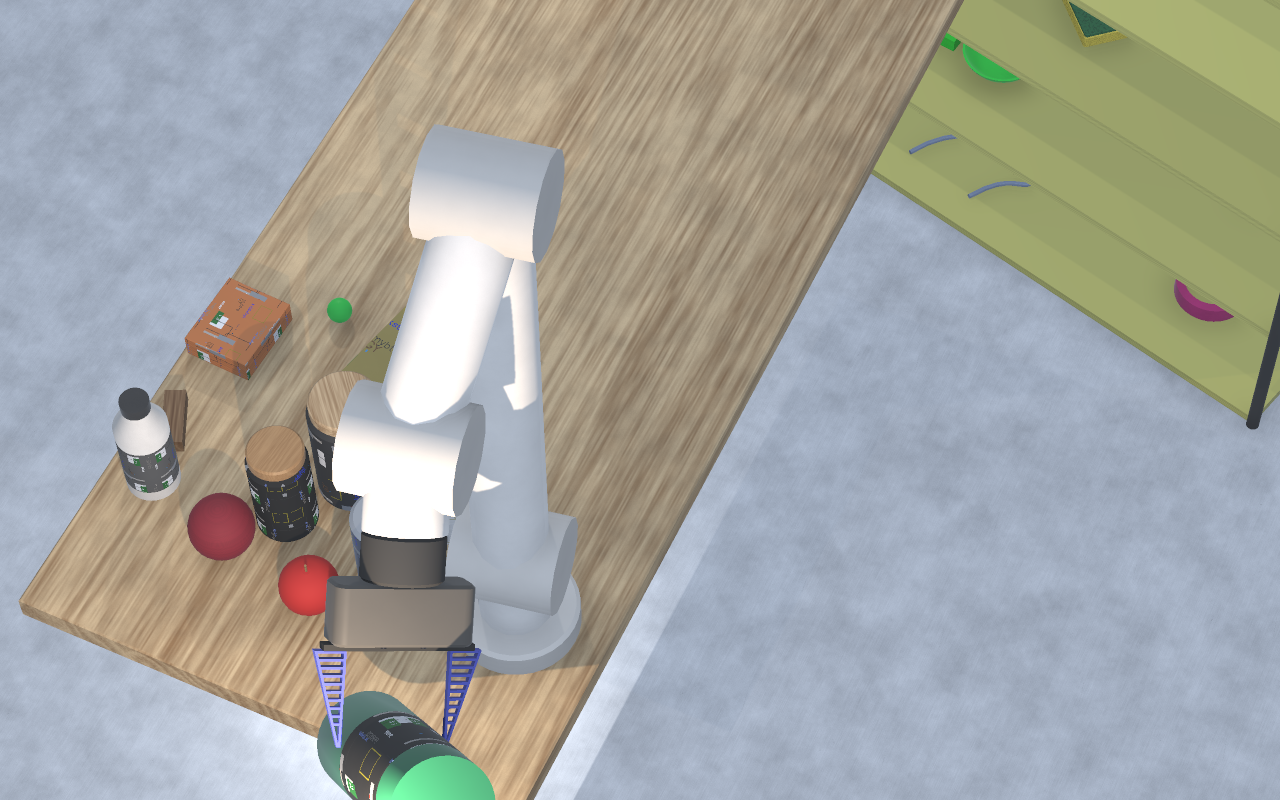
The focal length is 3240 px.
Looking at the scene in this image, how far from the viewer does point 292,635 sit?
10.330 feet

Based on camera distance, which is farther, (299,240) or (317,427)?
(299,240)

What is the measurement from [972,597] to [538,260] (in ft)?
5.314

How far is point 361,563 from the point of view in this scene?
2.672 metres

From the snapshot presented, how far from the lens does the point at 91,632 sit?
10.361 feet

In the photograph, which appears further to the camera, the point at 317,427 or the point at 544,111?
the point at 544,111

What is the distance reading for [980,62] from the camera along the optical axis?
4327mm

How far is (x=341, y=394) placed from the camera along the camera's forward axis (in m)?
3.125

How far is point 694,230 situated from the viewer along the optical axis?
3.413m

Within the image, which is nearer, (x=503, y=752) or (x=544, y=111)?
(x=503, y=752)

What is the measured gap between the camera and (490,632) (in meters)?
3.107

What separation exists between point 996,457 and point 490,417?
1538 millimetres

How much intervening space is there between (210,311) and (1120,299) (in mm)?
1490

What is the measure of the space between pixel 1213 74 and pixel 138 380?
147.5 cm

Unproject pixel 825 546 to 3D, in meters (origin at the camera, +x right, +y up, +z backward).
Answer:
(0.238, -0.188, -4.155)

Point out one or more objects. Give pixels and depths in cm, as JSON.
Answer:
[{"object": "ball", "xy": [221, 526], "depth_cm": 314.6}, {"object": "bottle", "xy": [145, 446], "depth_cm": 315.6}]

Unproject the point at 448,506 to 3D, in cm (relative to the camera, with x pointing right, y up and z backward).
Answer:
(-15.6, -8.7, -263.9)

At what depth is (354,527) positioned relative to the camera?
3074mm
